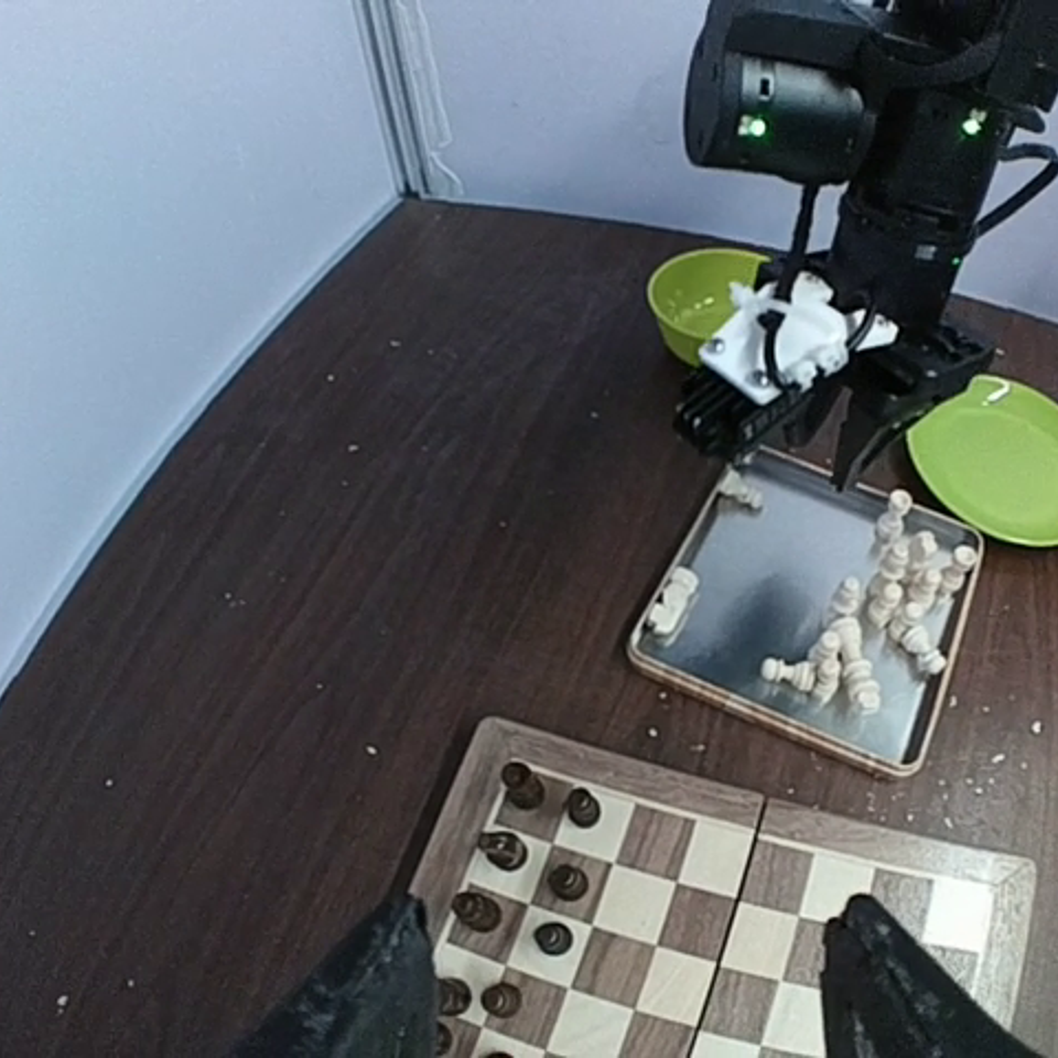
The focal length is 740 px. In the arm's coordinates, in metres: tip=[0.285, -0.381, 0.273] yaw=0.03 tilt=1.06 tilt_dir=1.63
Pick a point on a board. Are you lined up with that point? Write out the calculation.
Board: pixel (717, 882)
Going straight down, the gripper lands at: (660, 995)
Offset right in the image ≈ 0.026 m
Offset up in the image ≈ 0.051 m
Image right, in the arm's axes = (cos(yaw), sin(yaw)) = (cos(0.03), sin(0.03)) = (1.000, 0.030)
Image up, in the arm's axes = (-sin(yaw), cos(yaw)) = (-0.030, 1.000)
Move = offset right × image right + offset up × image up = 0.026 × (1.000, 0.030) + 0.051 × (-0.030, 1.000) = (0.024, 0.052) m
Target = tip + move = (0.285, -0.381) + (0.024, 0.052) = (0.309, -0.329) m
Distance to move = √(0.024² + 0.052²) = 0.057 m
Lined up (within 0.02 m)? 0.057 ≥ 0.02, so no
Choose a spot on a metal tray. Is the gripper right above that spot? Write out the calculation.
Metal tray: pixel (770, 563)
Going straight down, the gripper lands at: (660, 995)
Offset right in the image ≈ 0.068 m
Offset up in the image ≈ 0.239 m
Image right, in the arm's axes = (cos(yaw), sin(yaw)) = (cos(0.03), sin(0.03)) = (1.000, 0.030)
Image up, in the arm's axes = (-sin(yaw), cos(yaw)) = (-0.030, 1.000)
Move = offset right × image right + offset up × image up = 0.068 × (1.000, 0.030) + 0.239 × (-0.030, 1.000) = (0.061, 0.241) m
Target = tip + move = (0.285, -0.381) + (0.061, 0.241) = (0.346, -0.140) m
Distance to move = √(0.061² + 0.241²) = 0.249 m
Lined up (within 0.02 m)? 0.249 ≥ 0.02, so no
